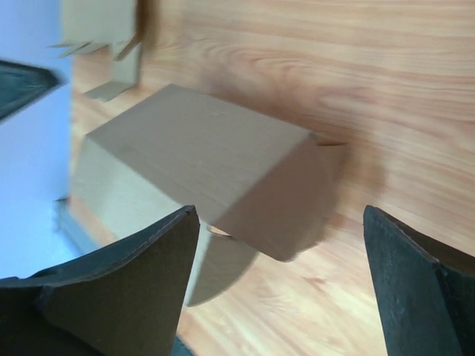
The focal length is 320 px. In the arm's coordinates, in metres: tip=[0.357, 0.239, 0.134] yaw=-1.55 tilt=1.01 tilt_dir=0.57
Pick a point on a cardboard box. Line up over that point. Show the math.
Cardboard box: at (190, 150)
Where the gripper would land: (374, 191)
Offset right in the image ≈ -0.090 m
Offset up in the image ≈ 0.031 m
Image right, in the arm's axes = (cos(yaw), sin(yaw)) = (cos(-1.55), sin(-1.55)) = (0.021, -1.000)
Image up, in the arm's axes = (-sin(yaw), cos(yaw)) = (1.000, 0.021)
Move = offset right · image right + offset up · image up = -0.090 · (0.021, -1.000) + 0.031 · (1.000, 0.021) = (0.029, 0.091) m
Goal = tip + move = (0.357, 0.239) + (0.029, 0.091) = (0.386, 0.330) m
Distance to move = √(0.029² + 0.091²) = 0.096 m
Lined up to begin with (within 0.02 m)? 0.096 ≥ 0.02, so no
